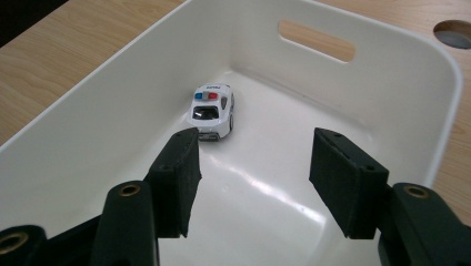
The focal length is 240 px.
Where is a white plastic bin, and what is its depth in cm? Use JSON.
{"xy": [381, 98], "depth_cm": 19.4}
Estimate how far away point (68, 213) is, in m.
0.203
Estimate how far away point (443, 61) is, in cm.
14.2
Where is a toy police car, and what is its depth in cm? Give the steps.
Position in the image: (211, 110)
Edges: (210, 83), (210, 140)
Size in the image = 140 - 83 = 57 px
Physical size ≈ 5.6 cm
Distance = focal length * physical size / size in the image = 240 * 5.6 / 57 = 23.6 cm
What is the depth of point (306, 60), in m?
0.220
